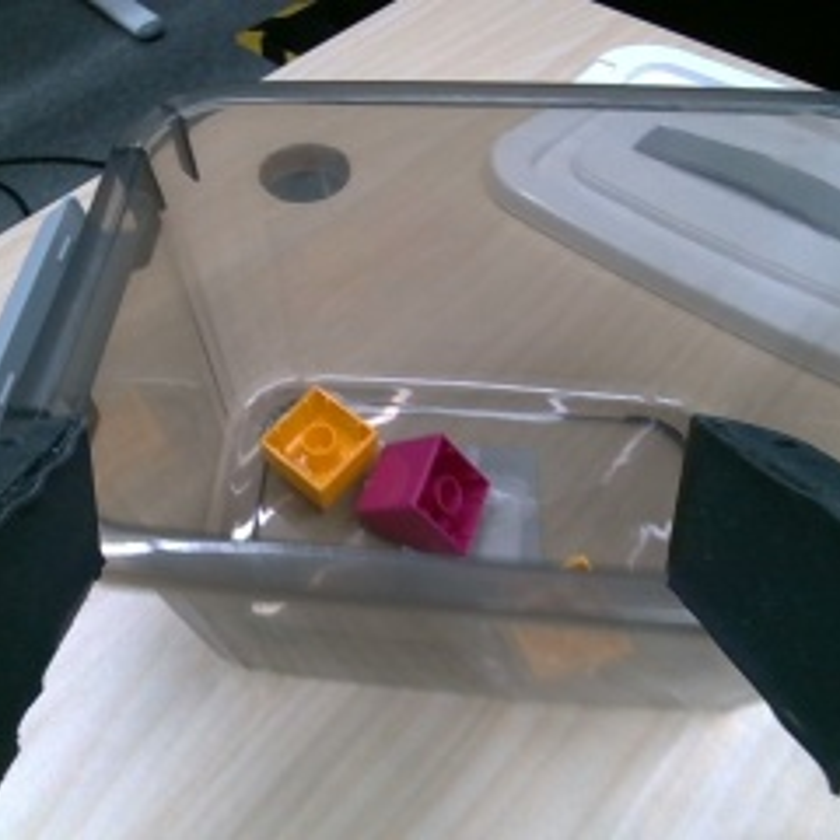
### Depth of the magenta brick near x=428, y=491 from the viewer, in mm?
The distance between the lens and the magenta brick near x=428, y=491 is 269mm.

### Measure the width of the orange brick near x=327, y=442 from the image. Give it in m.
The true width of the orange brick near x=327, y=442 is 0.037m.

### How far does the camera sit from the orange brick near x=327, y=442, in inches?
The orange brick near x=327, y=442 appears at a camera distance of 11.4in.

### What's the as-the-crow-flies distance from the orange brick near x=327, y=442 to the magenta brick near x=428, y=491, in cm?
Going straight from the orange brick near x=327, y=442 to the magenta brick near x=428, y=491 covers 4.4cm.

